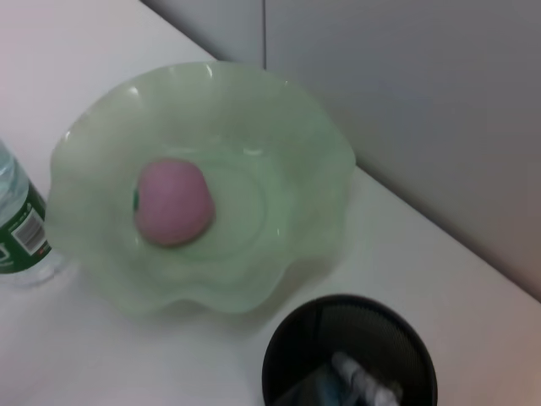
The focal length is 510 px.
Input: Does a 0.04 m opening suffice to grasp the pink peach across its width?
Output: No.
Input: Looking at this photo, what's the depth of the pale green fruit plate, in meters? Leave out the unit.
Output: 0.399
